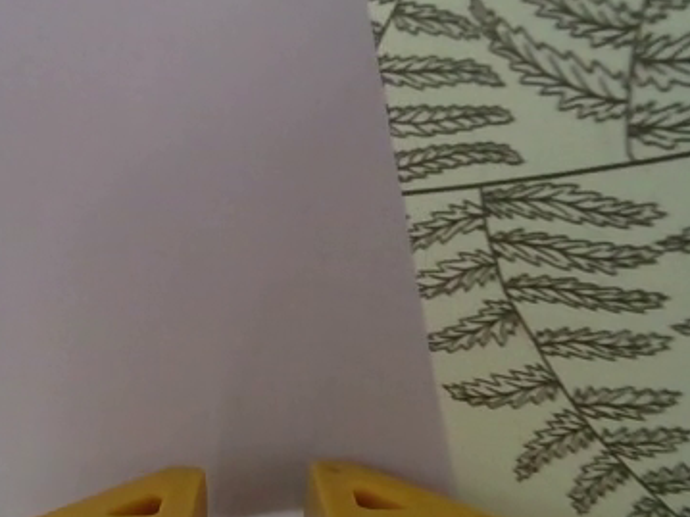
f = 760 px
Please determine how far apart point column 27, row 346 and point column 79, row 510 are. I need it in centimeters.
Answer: 3.5 cm.
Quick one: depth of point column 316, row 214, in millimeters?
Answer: 81 mm.
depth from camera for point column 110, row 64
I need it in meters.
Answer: 0.084 m.
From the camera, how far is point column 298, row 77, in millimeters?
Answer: 76 mm.
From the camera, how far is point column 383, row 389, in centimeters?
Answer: 8.5 cm.
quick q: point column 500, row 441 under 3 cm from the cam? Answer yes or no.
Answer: No.
